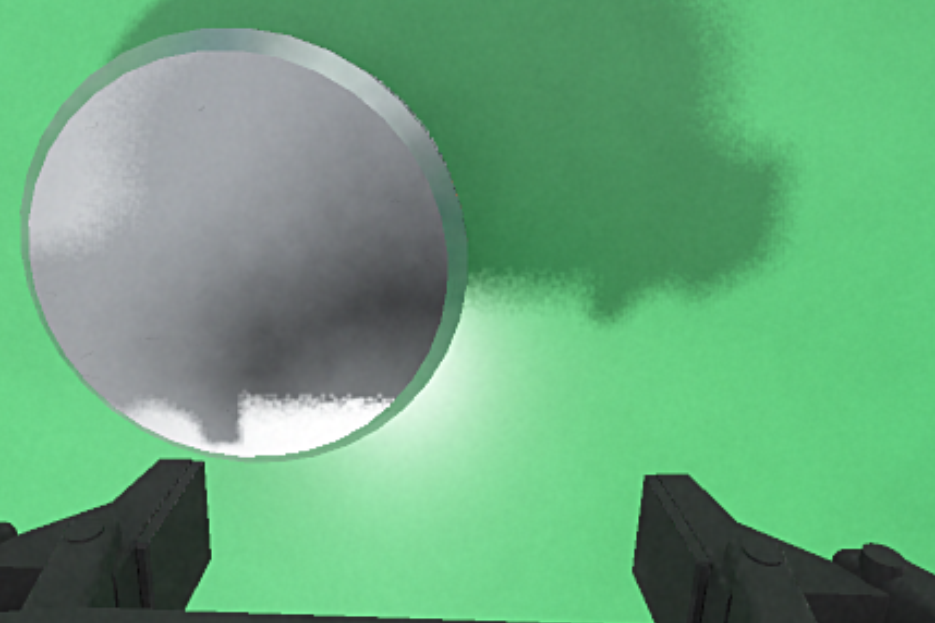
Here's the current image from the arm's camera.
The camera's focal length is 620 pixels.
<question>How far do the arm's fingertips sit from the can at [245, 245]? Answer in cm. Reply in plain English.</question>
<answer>5.7 cm in a straight line.</answer>
